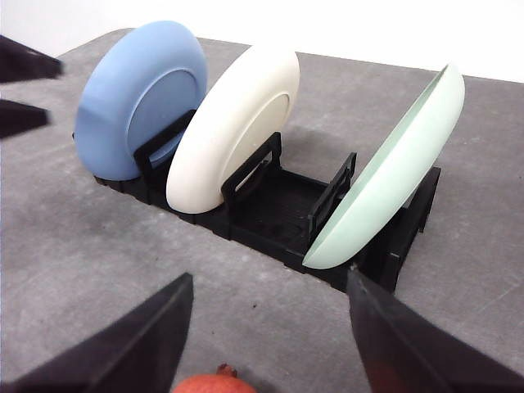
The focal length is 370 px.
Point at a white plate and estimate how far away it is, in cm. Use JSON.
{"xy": [248, 104], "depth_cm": 31.2}
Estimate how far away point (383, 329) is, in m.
0.092
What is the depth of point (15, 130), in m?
0.267
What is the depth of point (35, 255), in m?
0.416
